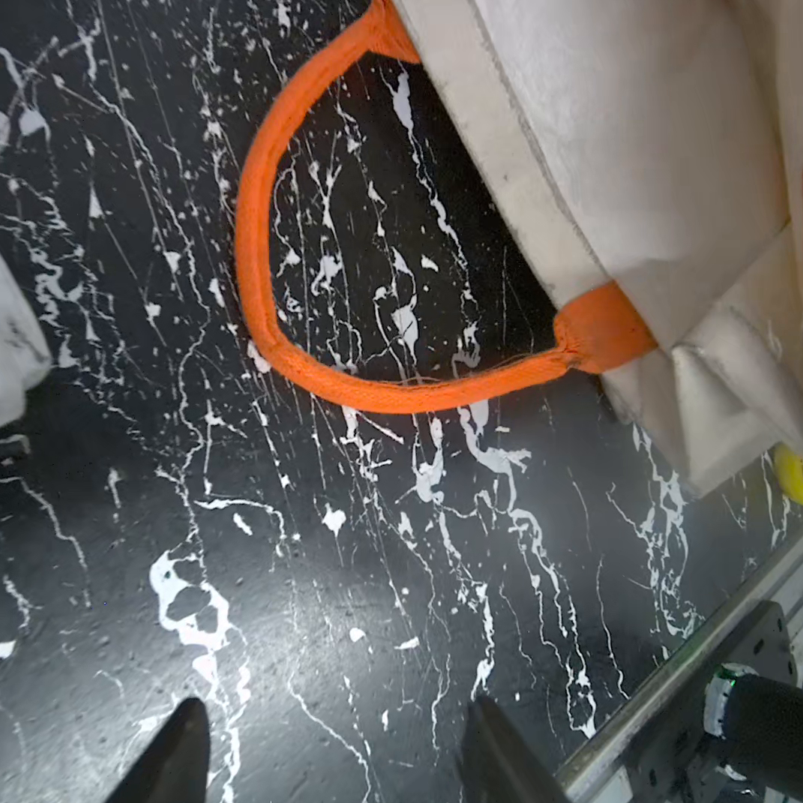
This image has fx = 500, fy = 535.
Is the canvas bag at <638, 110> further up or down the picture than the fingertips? In the picture, the canvas bag at <638, 110> appears further up.
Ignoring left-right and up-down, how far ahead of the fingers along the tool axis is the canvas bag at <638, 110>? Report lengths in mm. Still 177mm.
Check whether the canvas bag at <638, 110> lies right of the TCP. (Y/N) Y
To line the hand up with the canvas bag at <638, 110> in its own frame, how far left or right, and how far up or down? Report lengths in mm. You'd move 122mm right and 107mm up.
